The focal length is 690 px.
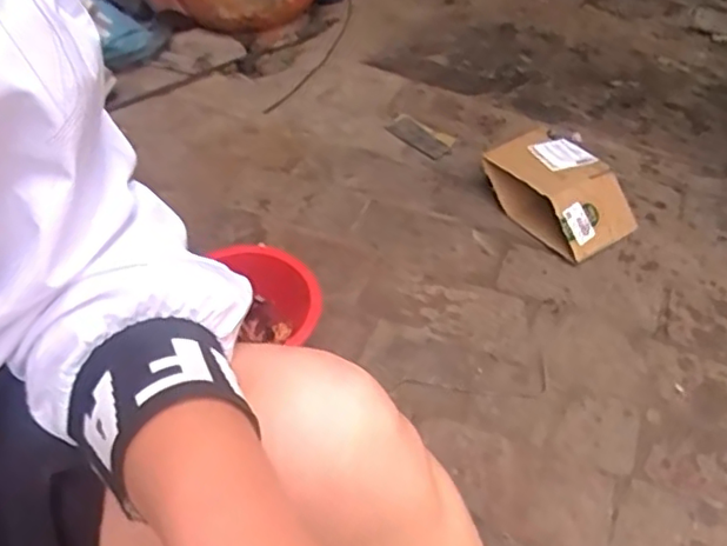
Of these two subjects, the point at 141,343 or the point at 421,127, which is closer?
the point at 141,343

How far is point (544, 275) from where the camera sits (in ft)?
3.412

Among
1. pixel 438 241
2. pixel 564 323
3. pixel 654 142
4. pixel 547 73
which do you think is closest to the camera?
pixel 564 323

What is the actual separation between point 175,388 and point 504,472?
1.944ft

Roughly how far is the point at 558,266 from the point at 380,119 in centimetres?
47.7

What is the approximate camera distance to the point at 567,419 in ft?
2.789

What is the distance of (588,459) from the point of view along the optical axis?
0.818m

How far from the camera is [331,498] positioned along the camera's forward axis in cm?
31.6

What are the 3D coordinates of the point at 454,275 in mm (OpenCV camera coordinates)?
(137, 4, 1031)

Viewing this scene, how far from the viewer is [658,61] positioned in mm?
1413

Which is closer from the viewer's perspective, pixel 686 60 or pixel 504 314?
pixel 504 314

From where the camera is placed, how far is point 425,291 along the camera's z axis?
3.311ft

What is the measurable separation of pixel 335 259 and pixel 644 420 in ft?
1.573

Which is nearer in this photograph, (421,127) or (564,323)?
(564,323)

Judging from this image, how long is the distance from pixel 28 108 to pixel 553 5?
4.868 ft

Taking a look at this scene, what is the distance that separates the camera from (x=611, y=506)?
0.776m

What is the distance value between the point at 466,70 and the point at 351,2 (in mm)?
378

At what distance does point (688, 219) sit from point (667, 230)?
6.0cm

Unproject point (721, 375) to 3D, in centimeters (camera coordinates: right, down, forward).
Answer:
(46.7, 13.4, 89.5)

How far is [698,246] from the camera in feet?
3.471

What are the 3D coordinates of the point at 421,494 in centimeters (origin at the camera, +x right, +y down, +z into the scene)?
(3.0, 11.6, 35.8)

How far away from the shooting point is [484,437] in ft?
2.697

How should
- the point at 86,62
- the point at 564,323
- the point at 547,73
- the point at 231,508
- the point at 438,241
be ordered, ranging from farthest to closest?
the point at 547,73 > the point at 438,241 > the point at 564,323 > the point at 86,62 > the point at 231,508
